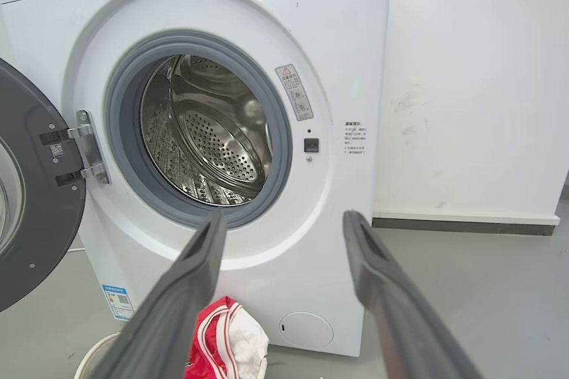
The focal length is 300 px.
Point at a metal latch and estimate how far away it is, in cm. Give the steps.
Location: (82, 134)
Edge pixels: (76, 116), (94, 176)
Size in the image = sqrt((94 - 76)**2 + (176 - 116)**2) = 63 px
True size ~ 11.3 cm
Distance from the camera = focal length * true size / size in the image = 300 * 11.3 / 63 = 53.8 cm
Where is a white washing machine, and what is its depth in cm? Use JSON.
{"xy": [181, 108], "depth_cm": 87.7}
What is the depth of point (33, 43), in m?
0.466
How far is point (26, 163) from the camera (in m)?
0.466
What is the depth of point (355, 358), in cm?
64.6
